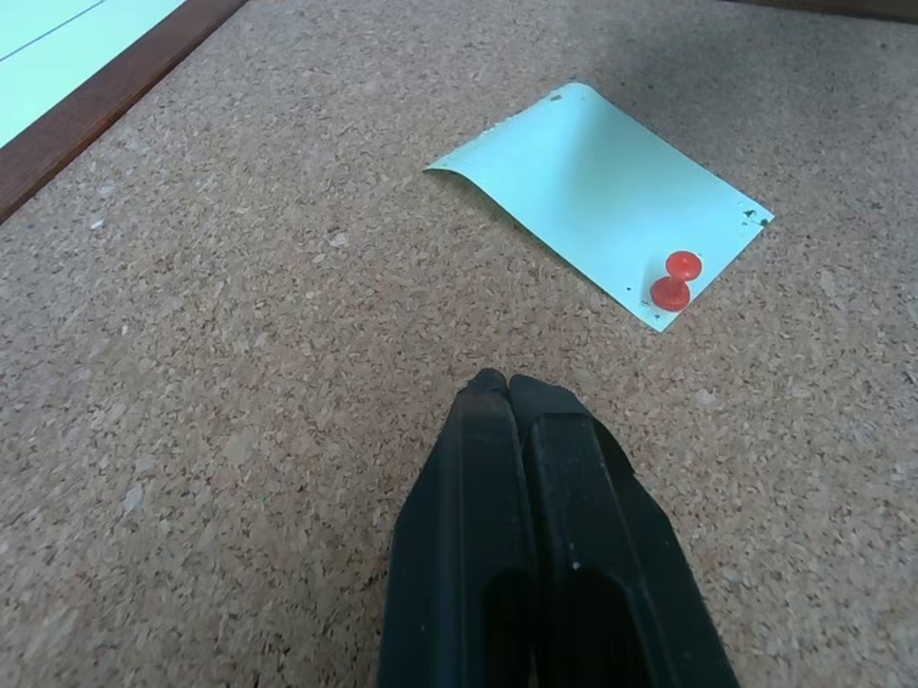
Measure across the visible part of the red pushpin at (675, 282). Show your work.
Actual span ~ 1.3 cm
Opposite edges: (663, 308), (691, 252)
Apparent span = sqrt((691 - 663)**2 + (308 - 252)**2) = 63 px
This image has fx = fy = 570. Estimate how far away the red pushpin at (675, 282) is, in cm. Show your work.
Distance = focal length * actual span / apparent span = 570 * 1.3 / 63 = 11.8 cm
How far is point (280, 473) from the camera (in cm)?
9.8
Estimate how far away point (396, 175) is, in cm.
14.4
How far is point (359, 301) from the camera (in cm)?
12.0
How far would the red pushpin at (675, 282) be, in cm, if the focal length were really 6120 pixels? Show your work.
Distance = focal length * actual span / apparent span = 6120 * 1.3 / 63 = 126.3 cm
